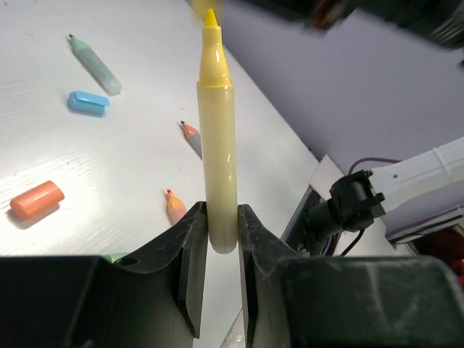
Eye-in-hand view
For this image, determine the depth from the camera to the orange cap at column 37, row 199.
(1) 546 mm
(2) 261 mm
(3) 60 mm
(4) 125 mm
2
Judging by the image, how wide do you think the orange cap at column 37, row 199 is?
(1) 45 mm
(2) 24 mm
2
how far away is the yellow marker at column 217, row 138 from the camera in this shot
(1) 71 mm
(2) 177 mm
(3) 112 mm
3
